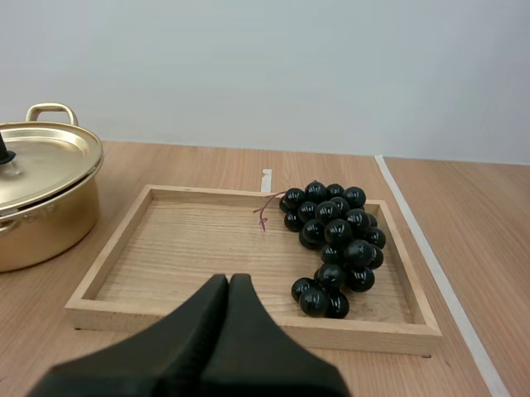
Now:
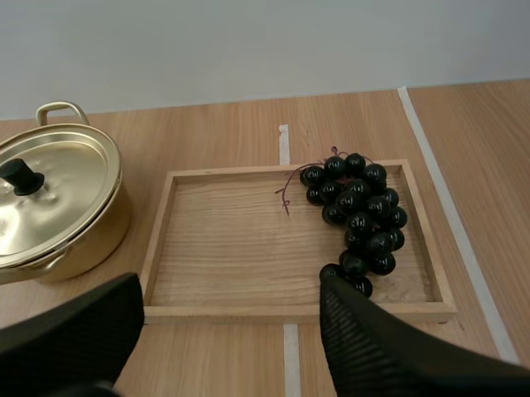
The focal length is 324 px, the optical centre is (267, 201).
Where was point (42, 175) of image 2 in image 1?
[14, 154]
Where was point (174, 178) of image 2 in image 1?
[151, 190]
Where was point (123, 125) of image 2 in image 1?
[110, 151]
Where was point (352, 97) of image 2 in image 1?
[333, 157]
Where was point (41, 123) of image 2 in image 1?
[30, 119]
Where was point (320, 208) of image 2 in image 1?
[298, 233]
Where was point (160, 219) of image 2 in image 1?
[126, 222]
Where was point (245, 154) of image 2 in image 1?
[227, 186]
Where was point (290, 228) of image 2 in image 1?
[264, 248]
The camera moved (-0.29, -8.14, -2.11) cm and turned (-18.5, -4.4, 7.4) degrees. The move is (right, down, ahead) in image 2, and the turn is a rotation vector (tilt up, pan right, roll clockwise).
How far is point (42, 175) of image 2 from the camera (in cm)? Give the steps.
Match in image 1: (14, 154)
Lens distortion: small
Without the rotation = (14, 154) rotated by (18.5, 4.4, -7.4) degrees = (22, 79)
Disparity in y = 79 - 175 = -96 px
Pixels from centre = 79 - 201 = -122 px
Depth = (focal length × move down - pixels from centre × move ahead) / disparity = (324 × (-8.14) - (-122) × (-2.11)) / (-96) = (-2637.36 - 257.42) / (-96) = -2894.78 / (-96) = 30.2 cm
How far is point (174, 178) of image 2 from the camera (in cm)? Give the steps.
Match in image 1: (151, 190)
Lens distortion: small
Without the rotation = (151, 190) rotated by (18.5, 4.4, -7.4) degrees = (165, 97)
Disparity in y = 97 - 178 = -81 px
Pixels from centre = 97 - 201 = -104 px
Depth = (focal length × move down - pixels from centre × move ahead) / disparity = (324 × (-8.14) - (-104) × (-2.11)) / (-81) = (-2637.36 - 219.44) / (-81) = -2856.8 / (-81) = 35.3 cm
